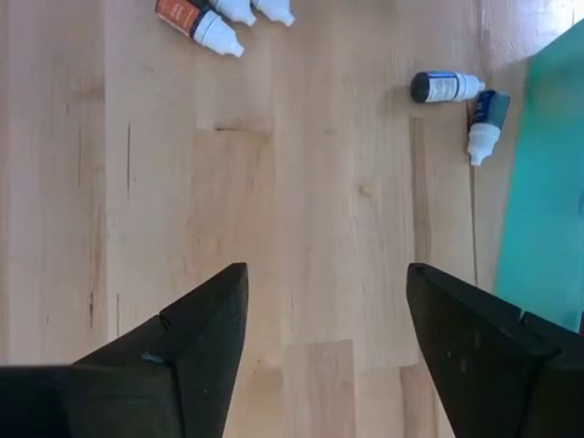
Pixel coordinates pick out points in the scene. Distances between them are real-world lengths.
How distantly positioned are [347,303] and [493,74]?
0.185m

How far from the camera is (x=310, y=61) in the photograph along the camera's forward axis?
23.5 cm

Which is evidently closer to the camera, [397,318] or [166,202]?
[166,202]

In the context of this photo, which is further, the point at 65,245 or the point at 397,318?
the point at 397,318

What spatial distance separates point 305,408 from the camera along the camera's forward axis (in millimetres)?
225

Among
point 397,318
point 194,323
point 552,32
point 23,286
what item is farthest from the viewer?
point 552,32

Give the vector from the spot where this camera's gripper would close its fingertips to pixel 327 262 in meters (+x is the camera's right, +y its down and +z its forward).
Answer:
(0.008, 0.007, 0.123)

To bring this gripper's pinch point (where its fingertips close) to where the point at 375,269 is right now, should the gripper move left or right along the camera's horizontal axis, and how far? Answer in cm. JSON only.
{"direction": "right", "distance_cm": 3.8}

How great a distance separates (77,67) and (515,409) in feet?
0.757

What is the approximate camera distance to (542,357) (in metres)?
0.061

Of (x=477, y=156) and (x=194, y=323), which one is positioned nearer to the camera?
(x=194, y=323)

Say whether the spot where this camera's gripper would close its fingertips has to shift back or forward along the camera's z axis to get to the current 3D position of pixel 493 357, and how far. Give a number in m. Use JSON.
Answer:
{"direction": "back", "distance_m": 0.037}

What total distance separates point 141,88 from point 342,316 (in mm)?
170

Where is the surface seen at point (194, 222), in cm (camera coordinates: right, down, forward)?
(-5.3, 0.2, 21.5)

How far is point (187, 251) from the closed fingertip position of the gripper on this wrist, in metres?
0.125

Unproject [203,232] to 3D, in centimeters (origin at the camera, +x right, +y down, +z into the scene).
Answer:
(-4.8, 0.8, 21.6)

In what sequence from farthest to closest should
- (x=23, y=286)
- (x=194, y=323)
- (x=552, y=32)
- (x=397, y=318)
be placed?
(x=552, y=32)
(x=397, y=318)
(x=23, y=286)
(x=194, y=323)

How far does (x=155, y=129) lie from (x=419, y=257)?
172 millimetres

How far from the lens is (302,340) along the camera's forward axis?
22.7 cm

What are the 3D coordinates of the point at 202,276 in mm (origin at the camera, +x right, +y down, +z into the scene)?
(-48, 31, 215)

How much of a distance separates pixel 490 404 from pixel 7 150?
0.225 m

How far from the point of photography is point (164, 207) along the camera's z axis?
0.695 feet

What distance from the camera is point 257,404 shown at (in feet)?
0.718

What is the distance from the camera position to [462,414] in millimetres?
85

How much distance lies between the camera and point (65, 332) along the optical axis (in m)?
0.197

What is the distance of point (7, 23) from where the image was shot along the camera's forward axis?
19.7 centimetres

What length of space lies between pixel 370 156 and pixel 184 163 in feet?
0.360
